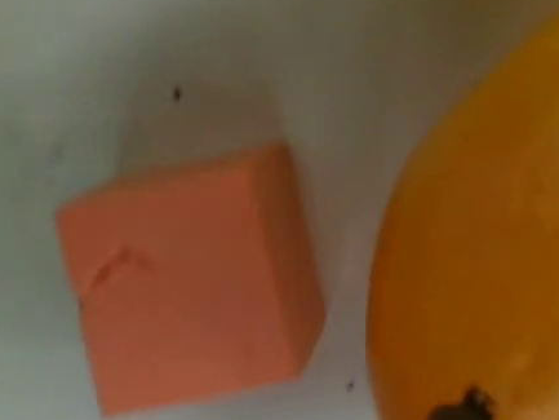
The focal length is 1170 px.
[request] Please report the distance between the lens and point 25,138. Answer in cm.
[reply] 23.3 cm
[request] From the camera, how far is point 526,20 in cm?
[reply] 21.0 cm
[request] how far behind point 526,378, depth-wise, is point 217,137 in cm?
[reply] 6.8 cm
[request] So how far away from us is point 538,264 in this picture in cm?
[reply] 15.8 cm
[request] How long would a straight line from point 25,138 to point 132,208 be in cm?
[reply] 4.8 cm
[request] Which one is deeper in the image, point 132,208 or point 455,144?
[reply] point 132,208
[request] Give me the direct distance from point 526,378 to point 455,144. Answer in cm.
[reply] 3.5 cm
